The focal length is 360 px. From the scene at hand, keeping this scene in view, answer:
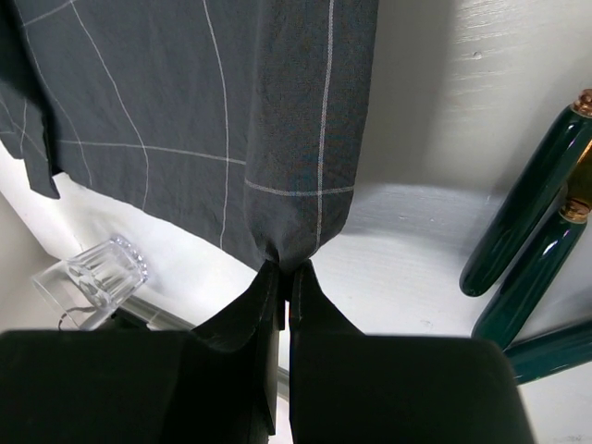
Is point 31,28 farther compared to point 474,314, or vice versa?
point 31,28

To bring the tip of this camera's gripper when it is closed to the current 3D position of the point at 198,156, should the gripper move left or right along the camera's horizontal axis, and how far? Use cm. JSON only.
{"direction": "left", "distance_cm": 5.8}

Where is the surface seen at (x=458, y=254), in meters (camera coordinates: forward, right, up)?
(0.156, 0.066, -0.015)

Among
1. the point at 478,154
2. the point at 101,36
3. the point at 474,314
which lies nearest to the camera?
the point at 478,154

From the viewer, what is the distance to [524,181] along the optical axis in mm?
114

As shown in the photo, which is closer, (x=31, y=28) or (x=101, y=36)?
(x=101, y=36)

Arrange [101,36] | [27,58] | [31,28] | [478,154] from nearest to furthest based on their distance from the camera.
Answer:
1. [478,154]
2. [101,36]
3. [31,28]
4. [27,58]

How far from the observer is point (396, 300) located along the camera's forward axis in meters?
0.195

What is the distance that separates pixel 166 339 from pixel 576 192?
0.412 feet

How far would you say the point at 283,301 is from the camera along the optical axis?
100mm

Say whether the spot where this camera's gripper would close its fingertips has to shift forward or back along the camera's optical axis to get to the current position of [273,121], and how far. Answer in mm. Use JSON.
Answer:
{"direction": "back", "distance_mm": 22}

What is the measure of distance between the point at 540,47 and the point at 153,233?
1.066ft

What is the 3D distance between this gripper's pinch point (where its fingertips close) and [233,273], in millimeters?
152

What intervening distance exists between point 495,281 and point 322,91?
10.6 centimetres

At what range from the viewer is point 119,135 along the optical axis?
0.268m

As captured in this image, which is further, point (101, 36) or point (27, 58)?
point (27, 58)

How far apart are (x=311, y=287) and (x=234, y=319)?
3.1cm

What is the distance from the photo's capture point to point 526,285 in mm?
135

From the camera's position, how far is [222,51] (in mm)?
164

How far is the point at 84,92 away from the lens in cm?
26.5

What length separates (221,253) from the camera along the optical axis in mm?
283

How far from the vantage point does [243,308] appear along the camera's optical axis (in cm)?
9.2

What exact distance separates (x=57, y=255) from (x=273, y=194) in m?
0.716

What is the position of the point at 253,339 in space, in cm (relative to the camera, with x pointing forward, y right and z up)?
(7.1, -1.0, -2.3)

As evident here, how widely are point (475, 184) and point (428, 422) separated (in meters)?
0.121

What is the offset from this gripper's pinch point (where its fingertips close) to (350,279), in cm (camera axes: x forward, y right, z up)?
(5.9, 3.2, -1.6)

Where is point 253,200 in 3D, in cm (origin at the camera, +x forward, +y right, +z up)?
(14.5, -2.0, 0.8)
